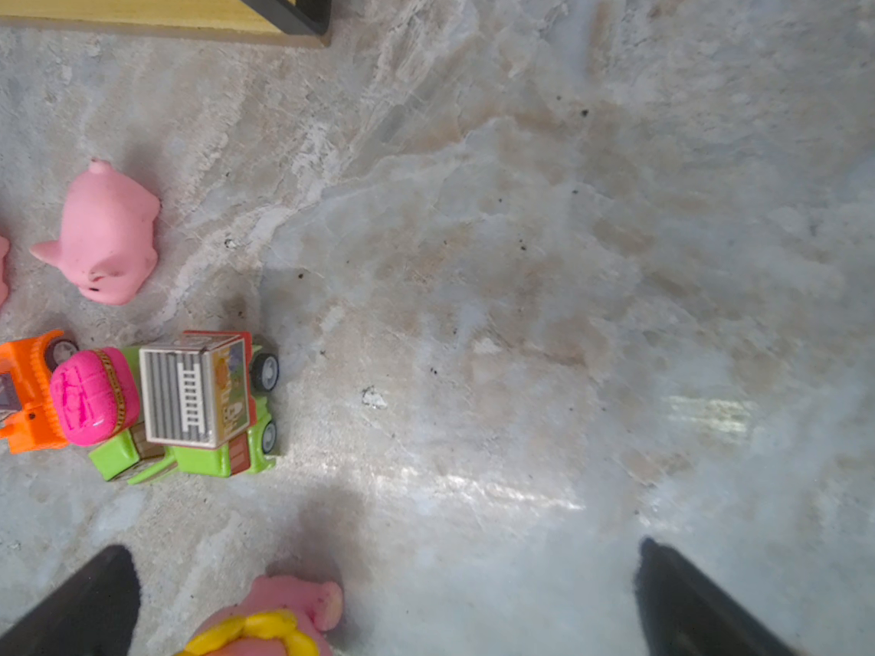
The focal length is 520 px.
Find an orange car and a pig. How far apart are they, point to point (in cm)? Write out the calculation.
Orange car: at (5, 397), depth: about 19.3 cm
Pig: at (102, 250), depth: about 17.9 cm
Difference across the image: about 6.7 cm
Depth difference = 19.3 - 17.9 = 1.4 cm
Distance = sqrt(difference across the image^2 + depth difference^2) = sqrt(6.7^2 + 1.4^2) = 6.8 cm
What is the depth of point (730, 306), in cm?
14.5
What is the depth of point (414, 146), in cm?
16.8
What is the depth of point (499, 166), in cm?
16.1
